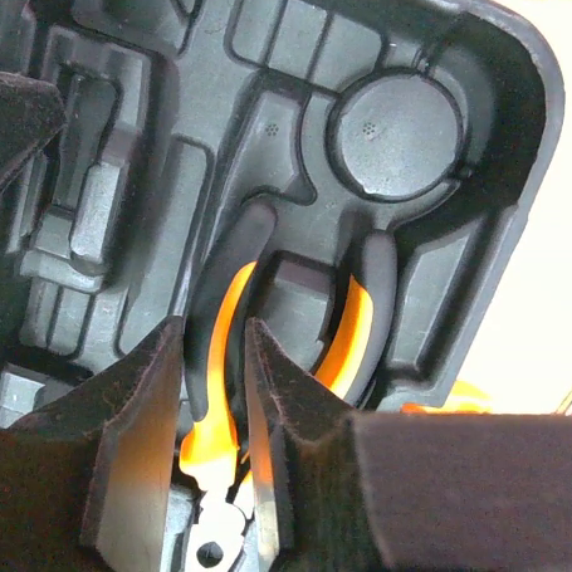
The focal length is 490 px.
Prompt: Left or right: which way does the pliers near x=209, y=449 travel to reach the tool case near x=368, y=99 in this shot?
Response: right

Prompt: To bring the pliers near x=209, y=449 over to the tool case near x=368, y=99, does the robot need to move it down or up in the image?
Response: up

